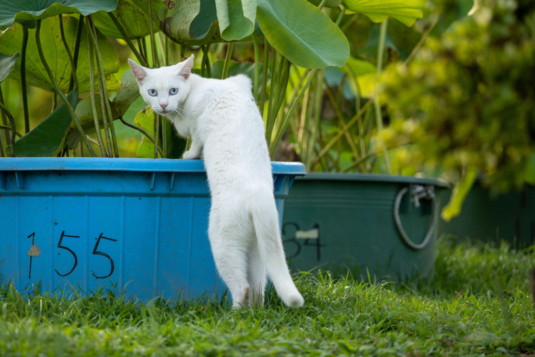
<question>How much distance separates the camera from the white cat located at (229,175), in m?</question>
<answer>Somewhere near 1.564 m.</answer>
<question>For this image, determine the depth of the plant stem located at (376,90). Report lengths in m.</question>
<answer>I'd estimate 2.424 m.</answer>
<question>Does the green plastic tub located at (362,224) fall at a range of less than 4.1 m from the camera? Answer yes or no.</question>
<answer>Yes</answer>
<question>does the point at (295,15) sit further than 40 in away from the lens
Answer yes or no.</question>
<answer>Yes</answer>
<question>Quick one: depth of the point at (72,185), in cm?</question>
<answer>162.6 cm from the camera.</answer>
